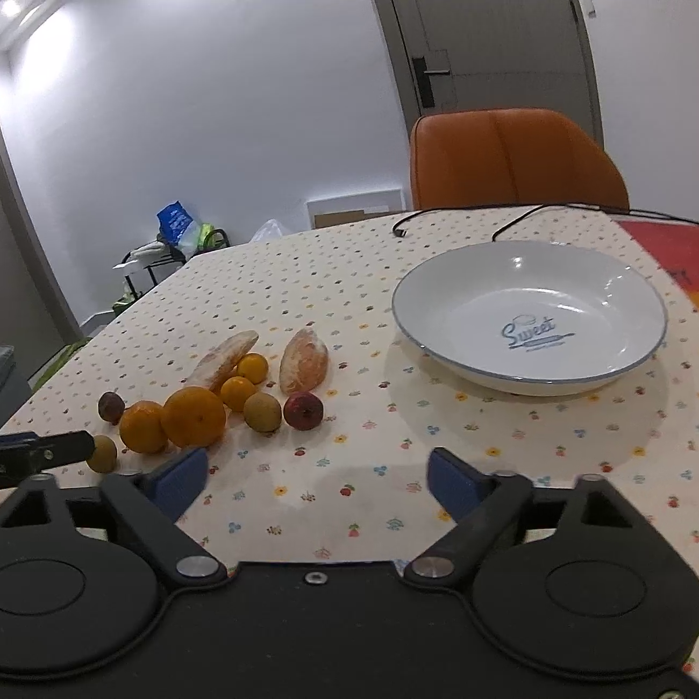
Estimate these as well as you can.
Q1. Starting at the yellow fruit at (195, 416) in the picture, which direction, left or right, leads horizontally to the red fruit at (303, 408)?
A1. right

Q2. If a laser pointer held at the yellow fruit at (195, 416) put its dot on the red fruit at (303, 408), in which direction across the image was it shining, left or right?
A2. right

